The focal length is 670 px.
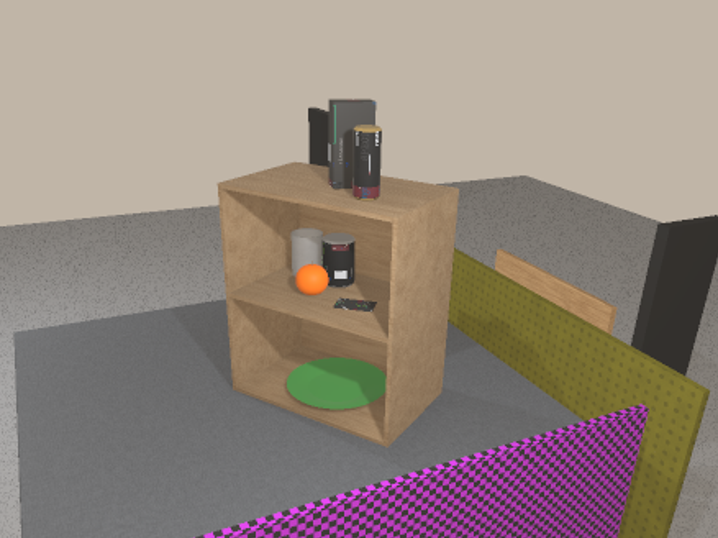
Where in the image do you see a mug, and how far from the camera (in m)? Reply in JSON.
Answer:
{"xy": [307, 248], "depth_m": 1.544}

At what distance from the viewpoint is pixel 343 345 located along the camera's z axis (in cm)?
169.9

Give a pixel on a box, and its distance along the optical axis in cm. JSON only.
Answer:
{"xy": [343, 136], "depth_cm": 134.4}

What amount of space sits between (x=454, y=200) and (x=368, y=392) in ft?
1.59

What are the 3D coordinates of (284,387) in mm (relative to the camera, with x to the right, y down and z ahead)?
(-180, 284, 1569)

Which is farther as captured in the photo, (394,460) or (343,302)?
(343,302)

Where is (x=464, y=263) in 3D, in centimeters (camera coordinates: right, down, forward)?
(33.9, -1.6, 215.3)

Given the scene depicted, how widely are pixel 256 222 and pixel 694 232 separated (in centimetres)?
160.5

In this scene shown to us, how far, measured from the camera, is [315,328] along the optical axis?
1.73 m

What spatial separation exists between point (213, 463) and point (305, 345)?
20.38 inches

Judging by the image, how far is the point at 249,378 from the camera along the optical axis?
63.28 inches

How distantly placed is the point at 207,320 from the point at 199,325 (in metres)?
0.04

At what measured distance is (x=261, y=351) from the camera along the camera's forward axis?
1627mm

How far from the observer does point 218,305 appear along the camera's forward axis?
6.672 ft

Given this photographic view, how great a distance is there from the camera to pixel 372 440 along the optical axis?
54.49 inches

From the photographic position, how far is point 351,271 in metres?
1.52

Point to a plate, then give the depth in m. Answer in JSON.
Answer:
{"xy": [336, 382], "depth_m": 1.587}

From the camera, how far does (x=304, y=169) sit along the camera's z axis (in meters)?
1.54
